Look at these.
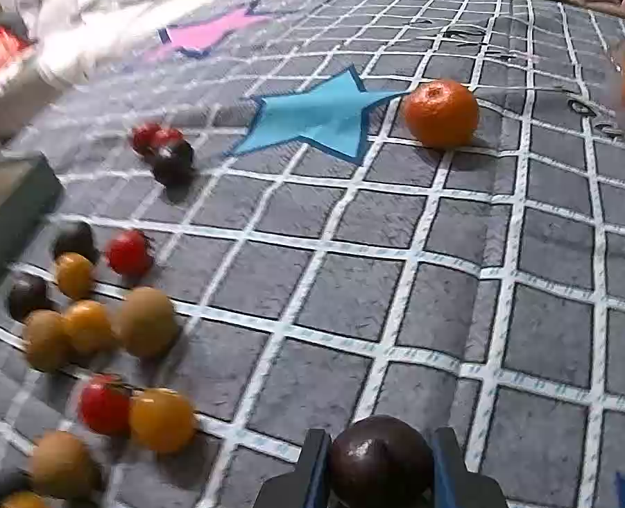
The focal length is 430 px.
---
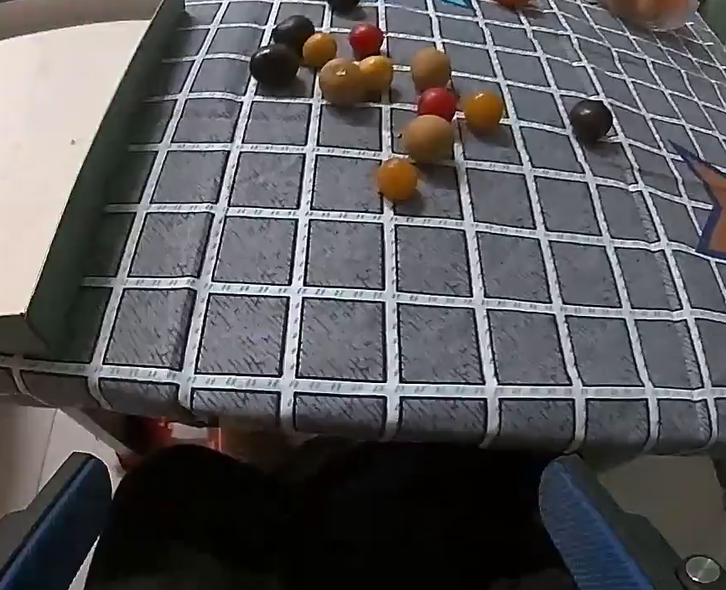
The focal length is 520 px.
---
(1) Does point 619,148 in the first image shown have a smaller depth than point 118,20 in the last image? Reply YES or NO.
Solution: YES.
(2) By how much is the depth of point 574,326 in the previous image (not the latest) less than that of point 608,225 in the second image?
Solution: 12.2 cm.
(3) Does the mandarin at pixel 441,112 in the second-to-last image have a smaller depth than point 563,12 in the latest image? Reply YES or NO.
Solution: YES.
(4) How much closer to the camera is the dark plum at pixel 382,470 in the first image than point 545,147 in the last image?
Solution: 18.4 cm.
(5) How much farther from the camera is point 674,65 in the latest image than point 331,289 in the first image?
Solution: 20.4 cm.
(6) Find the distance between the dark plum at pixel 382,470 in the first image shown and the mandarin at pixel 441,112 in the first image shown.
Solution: 16.6 cm.
